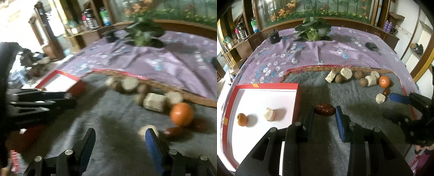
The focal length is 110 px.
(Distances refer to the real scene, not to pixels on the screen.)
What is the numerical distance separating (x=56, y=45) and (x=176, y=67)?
3982 mm

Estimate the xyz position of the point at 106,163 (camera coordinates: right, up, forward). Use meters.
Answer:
(-0.006, -0.105, 0.127)

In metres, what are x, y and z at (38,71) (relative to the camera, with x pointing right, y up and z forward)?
(-2.263, 0.592, 3.006)

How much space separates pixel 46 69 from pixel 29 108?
3.835 meters

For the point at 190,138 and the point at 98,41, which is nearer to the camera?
the point at 190,138

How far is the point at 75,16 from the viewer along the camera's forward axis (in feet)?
6.129

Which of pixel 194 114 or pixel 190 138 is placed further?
pixel 194 114

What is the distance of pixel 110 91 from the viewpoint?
0.240 meters

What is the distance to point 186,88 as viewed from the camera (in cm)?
17.5

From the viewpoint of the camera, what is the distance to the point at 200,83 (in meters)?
0.161

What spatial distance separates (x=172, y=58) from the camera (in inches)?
10.02

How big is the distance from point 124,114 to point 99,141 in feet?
0.211

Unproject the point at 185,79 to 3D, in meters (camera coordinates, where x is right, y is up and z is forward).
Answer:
(0.162, 0.023, 0.193)

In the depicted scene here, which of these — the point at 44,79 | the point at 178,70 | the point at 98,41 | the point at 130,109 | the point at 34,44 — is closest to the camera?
the point at 130,109

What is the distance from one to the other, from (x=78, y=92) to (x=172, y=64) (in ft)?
0.783

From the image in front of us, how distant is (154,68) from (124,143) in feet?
0.650

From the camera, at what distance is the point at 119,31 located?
695mm

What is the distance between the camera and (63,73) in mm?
396

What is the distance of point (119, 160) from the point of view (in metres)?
0.126

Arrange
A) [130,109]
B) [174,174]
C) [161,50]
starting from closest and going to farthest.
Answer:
1. [174,174]
2. [130,109]
3. [161,50]

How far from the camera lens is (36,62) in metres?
2.632

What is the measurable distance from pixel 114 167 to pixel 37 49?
5210mm

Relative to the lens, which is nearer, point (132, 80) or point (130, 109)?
point (130, 109)
